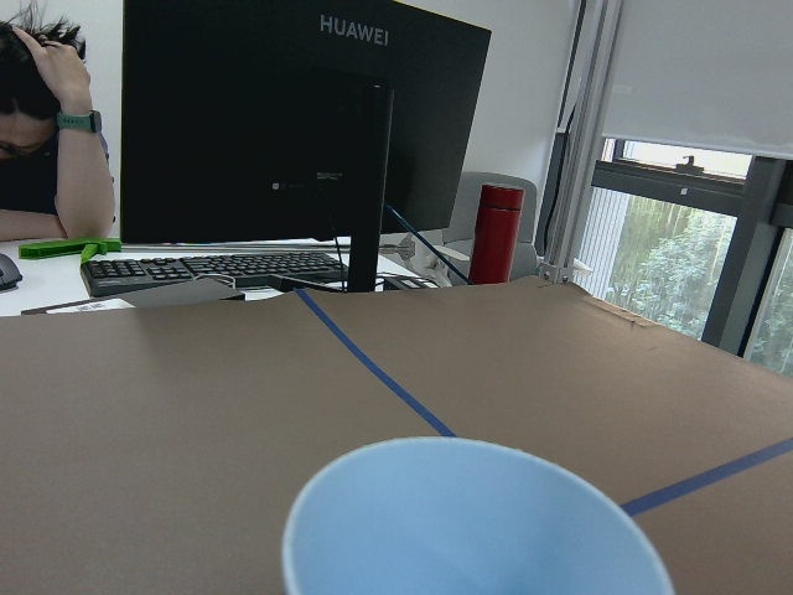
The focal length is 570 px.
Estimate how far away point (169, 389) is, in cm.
40.9
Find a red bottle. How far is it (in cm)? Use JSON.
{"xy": [496, 233], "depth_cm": 82.0}
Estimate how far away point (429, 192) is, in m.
0.894
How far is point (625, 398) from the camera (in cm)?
48.2
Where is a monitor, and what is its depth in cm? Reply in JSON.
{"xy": [297, 136], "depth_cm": 70.5}
